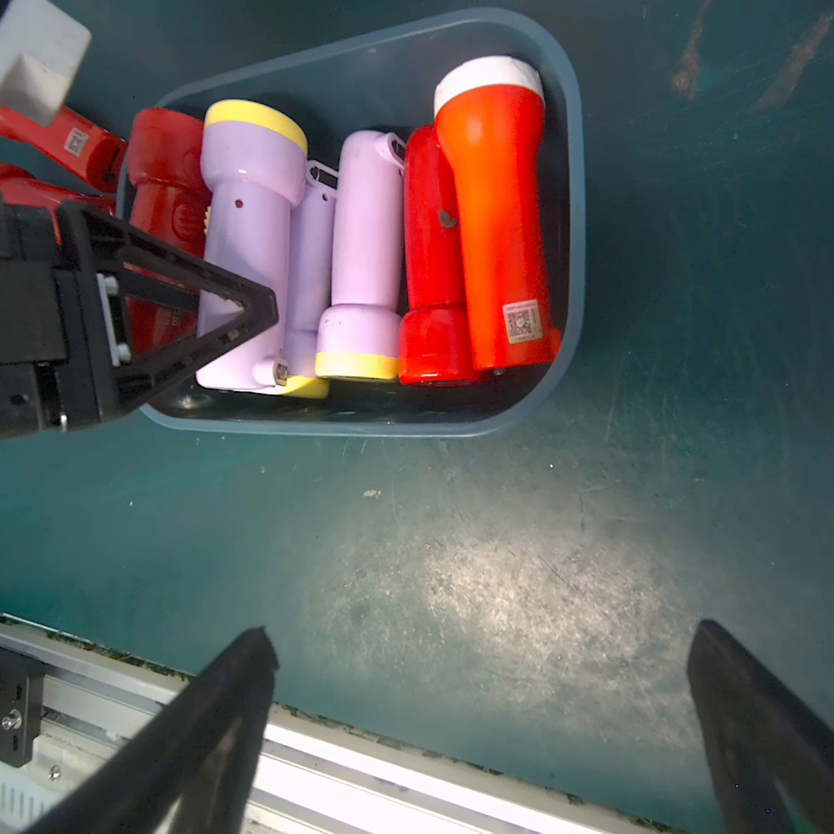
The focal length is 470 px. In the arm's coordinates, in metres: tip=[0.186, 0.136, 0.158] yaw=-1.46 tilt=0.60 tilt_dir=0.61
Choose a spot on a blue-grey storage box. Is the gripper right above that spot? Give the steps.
Blue-grey storage box: pixel (575, 217)
Going straight down, the gripper lands at: (559, 522)
Error right in the picture ≈ 0.014 m
Error up in the picture ≈ 0.119 m
Picture right, in the arm's axes = (cos(yaw), sin(yaw)) = (cos(-1.46), sin(-1.46)) = (0.111, -0.994)
Picture up, in the arm's axes = (-sin(yaw), cos(yaw)) = (0.994, 0.111)
Move = error right × picture right + error up × picture up = 0.014 × (0.111, -0.994) + 0.119 × (0.994, 0.111) = (0.120, -0.001) m
Goal = tip + move = (0.186, 0.136) + (0.120, -0.001) = (0.306, 0.135) m
Distance to move = √(0.120² + (-0.001)²) = 0.120 m
Lined up (within 0.02 m)? 0.120 ≥ 0.02, so no
